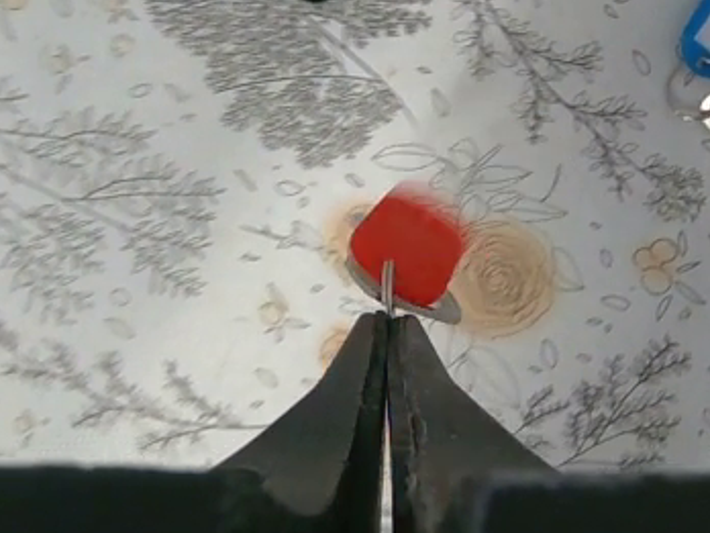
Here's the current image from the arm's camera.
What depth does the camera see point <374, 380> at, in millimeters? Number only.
110
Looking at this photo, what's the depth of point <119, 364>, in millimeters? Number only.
293
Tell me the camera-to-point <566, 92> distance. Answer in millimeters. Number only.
242
